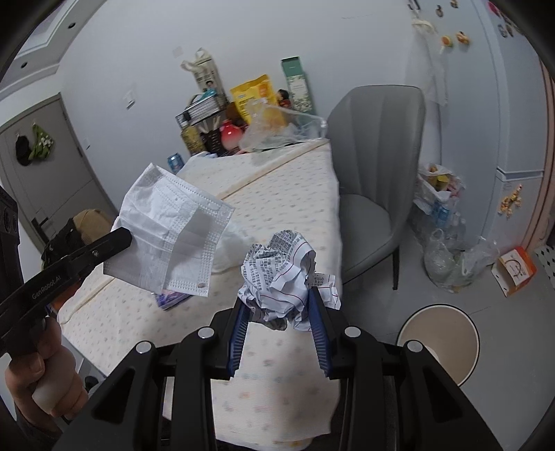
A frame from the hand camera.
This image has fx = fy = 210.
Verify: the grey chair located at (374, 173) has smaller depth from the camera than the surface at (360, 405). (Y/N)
N
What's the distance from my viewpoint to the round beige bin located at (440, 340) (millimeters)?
456 millimeters
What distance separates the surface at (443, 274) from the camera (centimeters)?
76.8 centimeters
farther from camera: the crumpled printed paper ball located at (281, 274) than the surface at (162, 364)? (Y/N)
Y
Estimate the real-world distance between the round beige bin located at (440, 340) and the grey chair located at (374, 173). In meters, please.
0.646 meters
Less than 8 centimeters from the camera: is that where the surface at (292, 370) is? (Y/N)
N
